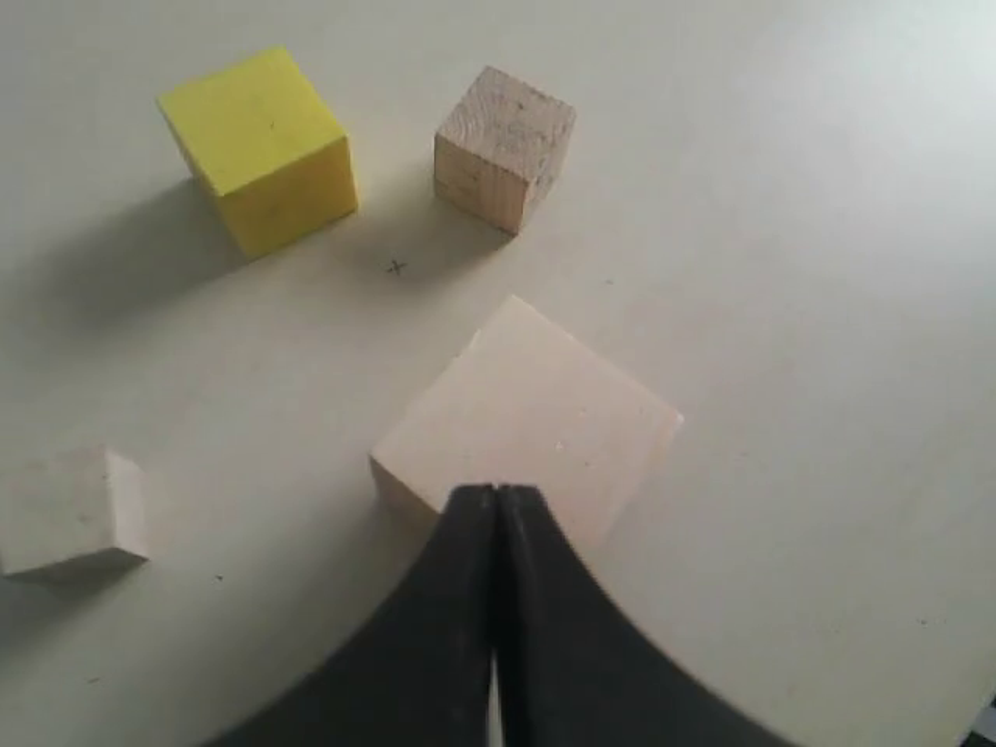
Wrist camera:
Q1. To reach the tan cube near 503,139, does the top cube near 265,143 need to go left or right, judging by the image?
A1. right

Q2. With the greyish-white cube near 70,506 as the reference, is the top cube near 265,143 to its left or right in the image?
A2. right

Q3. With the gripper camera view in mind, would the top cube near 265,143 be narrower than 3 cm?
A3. no

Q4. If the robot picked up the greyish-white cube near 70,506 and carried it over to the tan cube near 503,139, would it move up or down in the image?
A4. up

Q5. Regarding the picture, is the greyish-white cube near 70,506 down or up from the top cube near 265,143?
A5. down

